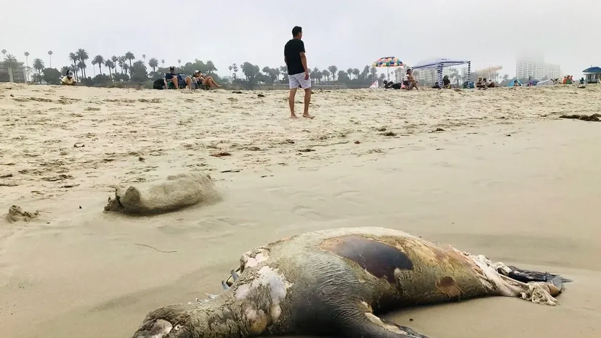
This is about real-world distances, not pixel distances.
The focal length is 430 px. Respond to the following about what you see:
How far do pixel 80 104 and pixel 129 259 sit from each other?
21.2 feet

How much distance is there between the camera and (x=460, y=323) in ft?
5.14

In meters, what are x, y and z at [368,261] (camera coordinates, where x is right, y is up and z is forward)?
(0.26, -0.35, 1.64)

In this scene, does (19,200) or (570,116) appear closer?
(19,200)

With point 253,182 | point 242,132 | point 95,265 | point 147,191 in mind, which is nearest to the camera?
point 95,265

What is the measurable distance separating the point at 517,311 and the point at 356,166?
2.65 m

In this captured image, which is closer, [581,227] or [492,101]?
[581,227]

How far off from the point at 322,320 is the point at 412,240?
2.17 feet

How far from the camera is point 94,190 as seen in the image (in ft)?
11.5

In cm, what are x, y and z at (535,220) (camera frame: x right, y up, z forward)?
(147, -32, 272)

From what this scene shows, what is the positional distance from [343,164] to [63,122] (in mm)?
4572

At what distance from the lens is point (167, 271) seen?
2.10 meters

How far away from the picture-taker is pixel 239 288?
5.10ft

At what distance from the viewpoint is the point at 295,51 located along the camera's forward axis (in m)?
7.89

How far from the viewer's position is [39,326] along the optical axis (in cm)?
162

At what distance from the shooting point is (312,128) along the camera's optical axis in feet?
23.0

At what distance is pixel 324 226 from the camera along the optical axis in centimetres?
275

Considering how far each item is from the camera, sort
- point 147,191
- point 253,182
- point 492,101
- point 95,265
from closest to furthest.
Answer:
point 95,265 → point 147,191 → point 253,182 → point 492,101

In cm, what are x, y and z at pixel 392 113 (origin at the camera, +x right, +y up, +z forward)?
(192, 115, 909)

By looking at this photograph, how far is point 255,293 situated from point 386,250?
555 millimetres

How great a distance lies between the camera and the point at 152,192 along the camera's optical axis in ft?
9.78

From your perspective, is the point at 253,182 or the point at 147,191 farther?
the point at 253,182

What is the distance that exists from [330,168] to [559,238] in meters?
2.13
